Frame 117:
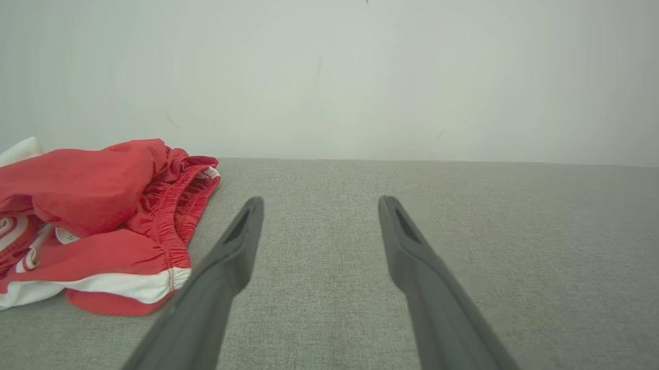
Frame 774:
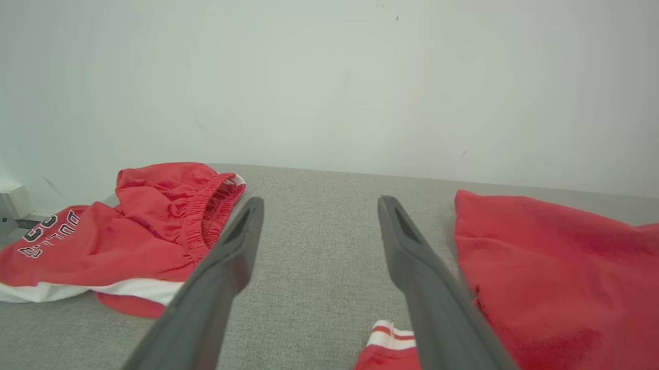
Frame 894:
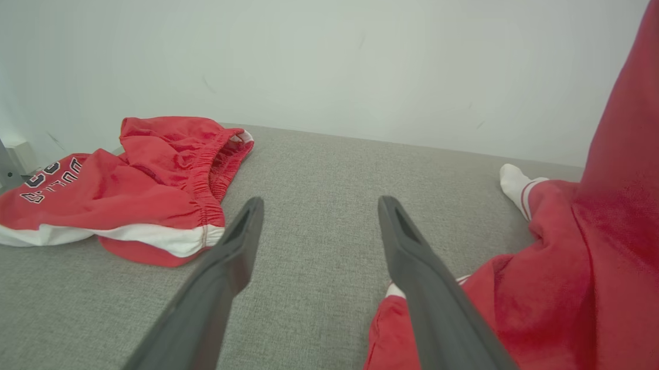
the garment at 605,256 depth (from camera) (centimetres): 20.6
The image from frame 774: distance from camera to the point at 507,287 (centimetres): 22.2
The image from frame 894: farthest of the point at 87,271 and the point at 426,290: point at 87,271
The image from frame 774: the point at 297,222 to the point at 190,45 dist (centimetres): 47.5
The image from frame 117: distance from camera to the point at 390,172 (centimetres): 42.3
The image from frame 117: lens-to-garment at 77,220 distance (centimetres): 20.7
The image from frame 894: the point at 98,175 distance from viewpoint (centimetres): 24.8
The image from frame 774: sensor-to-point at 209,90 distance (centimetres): 60.6
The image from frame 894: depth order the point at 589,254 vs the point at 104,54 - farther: point at 104,54
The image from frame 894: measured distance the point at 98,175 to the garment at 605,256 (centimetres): 42.3
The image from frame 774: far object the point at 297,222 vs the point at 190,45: point at 190,45
